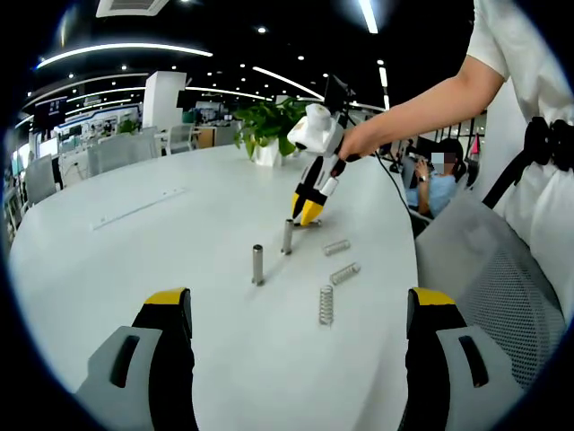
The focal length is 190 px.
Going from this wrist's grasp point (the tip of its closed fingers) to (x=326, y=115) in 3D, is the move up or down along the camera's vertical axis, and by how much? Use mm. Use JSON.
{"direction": "up", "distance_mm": 209}

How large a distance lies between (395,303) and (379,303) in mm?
25

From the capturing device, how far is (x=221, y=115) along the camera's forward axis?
5.59 m

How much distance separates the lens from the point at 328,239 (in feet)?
1.14

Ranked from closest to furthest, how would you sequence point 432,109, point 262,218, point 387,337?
point 387,337, point 432,109, point 262,218

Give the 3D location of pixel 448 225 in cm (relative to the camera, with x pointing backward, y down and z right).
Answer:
(-28.4, 2.9, 30.4)

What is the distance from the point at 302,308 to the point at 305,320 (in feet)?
0.06

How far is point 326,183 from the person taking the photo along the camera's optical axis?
1.000 ft

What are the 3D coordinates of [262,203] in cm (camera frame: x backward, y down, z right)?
(-45.0, -1.8, -7.8)

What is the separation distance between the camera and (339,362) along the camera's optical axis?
0.466 feet

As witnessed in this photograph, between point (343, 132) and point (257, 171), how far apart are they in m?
0.45

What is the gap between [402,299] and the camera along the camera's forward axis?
220mm

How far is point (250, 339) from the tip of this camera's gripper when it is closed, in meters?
0.10

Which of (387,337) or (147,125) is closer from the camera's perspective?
(387,337)

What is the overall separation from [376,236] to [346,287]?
175mm

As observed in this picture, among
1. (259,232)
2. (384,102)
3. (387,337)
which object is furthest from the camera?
(384,102)

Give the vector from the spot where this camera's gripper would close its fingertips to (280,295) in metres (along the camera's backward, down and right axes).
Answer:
(-0.103, 0.046, -0.022)

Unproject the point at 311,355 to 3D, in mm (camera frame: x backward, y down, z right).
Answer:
(-149, 144, 17)

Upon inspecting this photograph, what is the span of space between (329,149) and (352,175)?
58.1cm

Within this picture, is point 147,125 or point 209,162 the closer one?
point 209,162

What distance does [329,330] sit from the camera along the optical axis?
0.18 m

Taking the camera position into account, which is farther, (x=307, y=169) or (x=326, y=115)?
(x=307, y=169)

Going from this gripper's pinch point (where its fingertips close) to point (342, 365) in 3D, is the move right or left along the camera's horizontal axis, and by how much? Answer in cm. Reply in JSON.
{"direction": "right", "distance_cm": 4.3}

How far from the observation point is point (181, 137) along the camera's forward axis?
2.53 m

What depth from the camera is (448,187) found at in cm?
85.7

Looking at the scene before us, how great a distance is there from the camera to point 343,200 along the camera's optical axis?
535 millimetres

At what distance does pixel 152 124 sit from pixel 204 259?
19.891 feet
